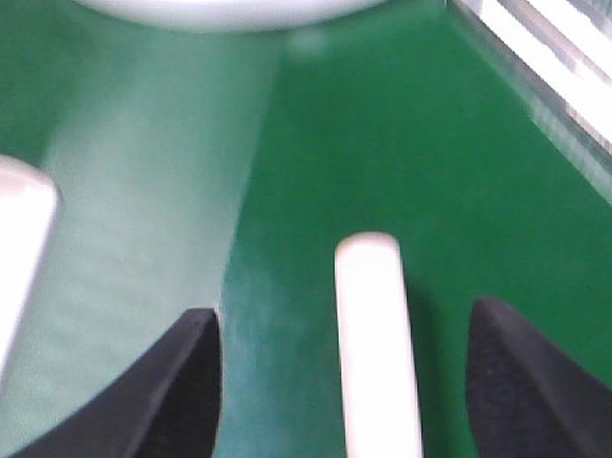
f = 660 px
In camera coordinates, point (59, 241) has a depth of 47.3 cm.
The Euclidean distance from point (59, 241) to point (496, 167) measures 31.2 cm.
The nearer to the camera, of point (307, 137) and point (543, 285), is point (543, 285).
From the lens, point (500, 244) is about 43.3 cm away.
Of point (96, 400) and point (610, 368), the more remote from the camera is point (610, 368).
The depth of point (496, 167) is 46.0 cm.
